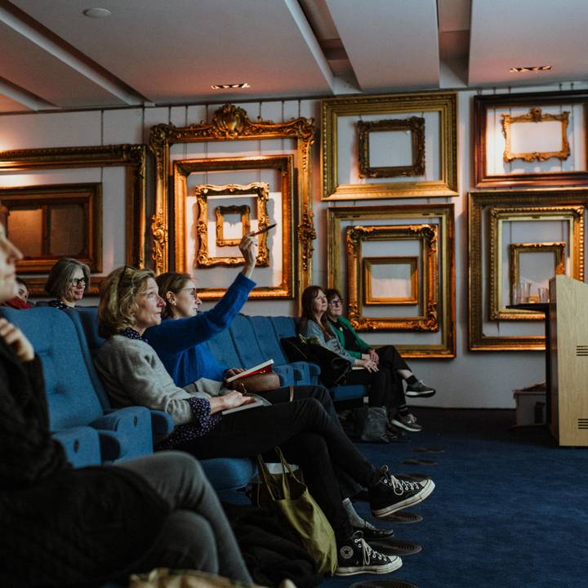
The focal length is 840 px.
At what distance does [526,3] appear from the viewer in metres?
5.75

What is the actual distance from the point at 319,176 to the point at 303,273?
930 millimetres

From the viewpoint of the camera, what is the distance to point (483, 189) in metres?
7.62

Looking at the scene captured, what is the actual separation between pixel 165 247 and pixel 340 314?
2059 millimetres

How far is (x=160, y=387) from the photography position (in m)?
2.69

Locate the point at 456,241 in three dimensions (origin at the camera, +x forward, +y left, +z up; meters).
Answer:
(7.67, -1.49, 0.48)

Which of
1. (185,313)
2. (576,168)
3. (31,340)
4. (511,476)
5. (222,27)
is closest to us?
(31,340)

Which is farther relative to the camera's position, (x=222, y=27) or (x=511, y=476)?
(x=222, y=27)

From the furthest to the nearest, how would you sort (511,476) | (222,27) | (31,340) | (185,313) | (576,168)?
(576,168) → (222,27) → (511,476) → (185,313) → (31,340)

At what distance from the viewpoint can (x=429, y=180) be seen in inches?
302

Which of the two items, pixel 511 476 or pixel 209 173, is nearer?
pixel 511 476

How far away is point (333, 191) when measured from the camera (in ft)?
25.5

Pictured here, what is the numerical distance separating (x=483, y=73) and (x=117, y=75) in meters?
3.18

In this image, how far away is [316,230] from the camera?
25.7ft

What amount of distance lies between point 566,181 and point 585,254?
2.20ft

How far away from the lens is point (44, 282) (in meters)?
8.20

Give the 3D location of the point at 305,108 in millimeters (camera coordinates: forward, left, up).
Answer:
(7918, -104, 1754)

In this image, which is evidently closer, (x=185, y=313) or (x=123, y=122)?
(x=185, y=313)

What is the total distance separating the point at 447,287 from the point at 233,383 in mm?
4592

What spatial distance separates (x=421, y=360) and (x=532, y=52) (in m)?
2.81

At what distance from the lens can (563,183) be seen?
7.46 metres

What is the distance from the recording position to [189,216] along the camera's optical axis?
8.05m

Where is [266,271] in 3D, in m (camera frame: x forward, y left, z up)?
(7.89, 0.26, 0.21)
